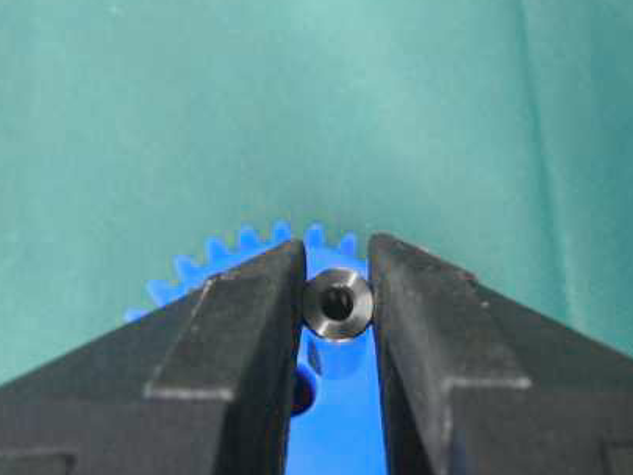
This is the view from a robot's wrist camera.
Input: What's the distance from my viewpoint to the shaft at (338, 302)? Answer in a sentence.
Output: From the viewpoint of this photo, the shaft at (338, 302) is 162 millimetres away.
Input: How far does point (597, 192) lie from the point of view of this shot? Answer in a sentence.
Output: The range from the camera to point (597, 192) is 303 millimetres.
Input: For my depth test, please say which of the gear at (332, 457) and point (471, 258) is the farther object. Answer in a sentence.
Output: Out of the gear at (332, 457) and point (471, 258), the one further from the camera is point (471, 258).
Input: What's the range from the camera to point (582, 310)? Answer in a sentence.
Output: The estimated depth of point (582, 310) from the camera is 293 millimetres.
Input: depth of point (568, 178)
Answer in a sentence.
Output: From the lens, point (568, 178) is about 304 millimetres away.
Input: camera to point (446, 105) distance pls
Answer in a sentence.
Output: The z-distance from the camera to point (446, 105) is 309 millimetres.
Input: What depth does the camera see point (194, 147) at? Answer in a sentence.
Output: The camera is separated from point (194, 147) by 301 millimetres.
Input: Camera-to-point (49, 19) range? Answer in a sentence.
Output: The estimated depth of point (49, 19) from the camera is 311 millimetres.
